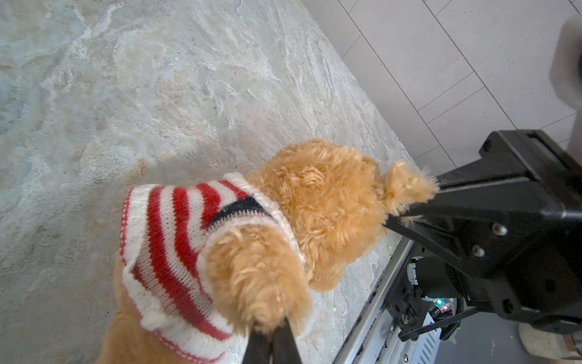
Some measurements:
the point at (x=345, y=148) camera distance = 15.6 cm
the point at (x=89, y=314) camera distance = 17.6 cm
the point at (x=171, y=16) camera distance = 35.9 cm
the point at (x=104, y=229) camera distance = 20.5 cm
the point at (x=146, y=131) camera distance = 26.6 cm
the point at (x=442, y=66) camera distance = 55.3 cm
